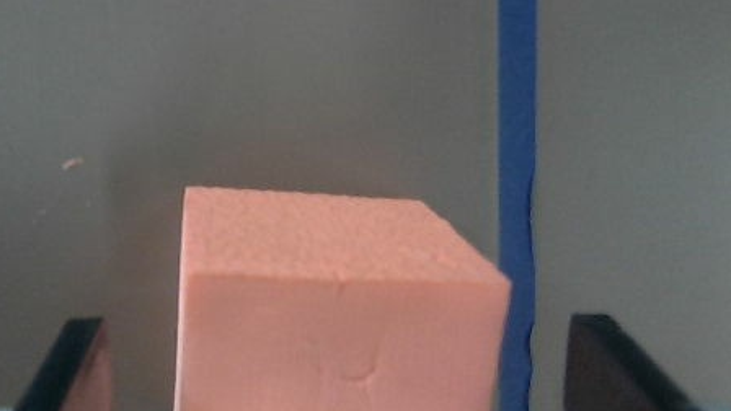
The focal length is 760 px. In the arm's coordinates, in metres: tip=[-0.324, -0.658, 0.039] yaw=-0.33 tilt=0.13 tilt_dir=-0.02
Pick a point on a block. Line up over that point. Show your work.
Block: at (341, 318)
Spot straight below the gripper: (335, 338)
Error right in the image ≈ -0.003 m
Error up in the image ≈ 0.014 m
Image right, in the arm's axes = (cos(yaw), sin(yaw)) = (cos(-0.33), sin(-0.33)) = (0.946, -0.324)
Image up, in the arm's axes = (-sin(yaw), cos(yaw)) = (0.324, 0.946)
Move = error right * image right + error up * image up = -0.003 * (0.946, -0.324) + 0.014 * (0.324, 0.946) = (0.002, 0.014) m
New position = tip + move = (-0.324, -0.658) + (0.002, 0.014) = (-0.322, -0.644) m
Distance to move = sqrt(0.002^2 + 0.014^2) = 0.014 m
Lined up already (within 0.02 m)? 0.014 < 0.02, so yes
